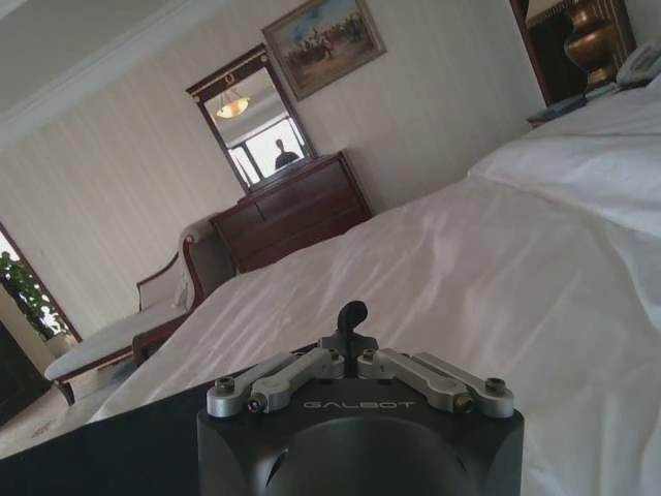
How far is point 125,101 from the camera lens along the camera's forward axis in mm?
3444

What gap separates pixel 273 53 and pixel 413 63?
3.671 ft

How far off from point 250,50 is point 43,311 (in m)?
4.238

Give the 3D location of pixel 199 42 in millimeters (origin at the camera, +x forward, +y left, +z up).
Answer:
(3257, 1019, 1690)

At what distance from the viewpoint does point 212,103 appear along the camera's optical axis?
333.6 cm

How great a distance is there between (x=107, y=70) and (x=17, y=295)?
326.4 cm

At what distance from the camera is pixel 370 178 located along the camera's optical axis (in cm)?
344.2

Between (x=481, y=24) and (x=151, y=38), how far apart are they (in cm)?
261.0

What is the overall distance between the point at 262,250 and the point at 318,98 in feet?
4.338

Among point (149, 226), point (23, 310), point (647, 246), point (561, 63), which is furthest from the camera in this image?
point (23, 310)

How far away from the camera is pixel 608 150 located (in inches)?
29.29

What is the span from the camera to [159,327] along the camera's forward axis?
1.816m

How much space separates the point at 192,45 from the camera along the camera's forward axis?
3270 millimetres

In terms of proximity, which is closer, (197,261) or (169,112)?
(197,261)

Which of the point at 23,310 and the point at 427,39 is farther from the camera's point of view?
the point at 23,310

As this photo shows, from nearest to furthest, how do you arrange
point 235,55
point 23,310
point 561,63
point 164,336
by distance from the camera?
point 164,336, point 561,63, point 235,55, point 23,310

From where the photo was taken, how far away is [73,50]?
312.7cm

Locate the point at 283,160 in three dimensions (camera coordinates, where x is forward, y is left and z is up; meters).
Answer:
(3.433, 0.356, 0.766)

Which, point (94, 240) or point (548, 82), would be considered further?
point (94, 240)

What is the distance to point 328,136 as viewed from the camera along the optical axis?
338.0 cm

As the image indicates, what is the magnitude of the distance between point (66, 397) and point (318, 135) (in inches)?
122.01

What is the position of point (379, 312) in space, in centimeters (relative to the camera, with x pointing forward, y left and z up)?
(73.3, -9.8, -11.2)

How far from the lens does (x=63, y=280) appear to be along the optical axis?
397.6cm
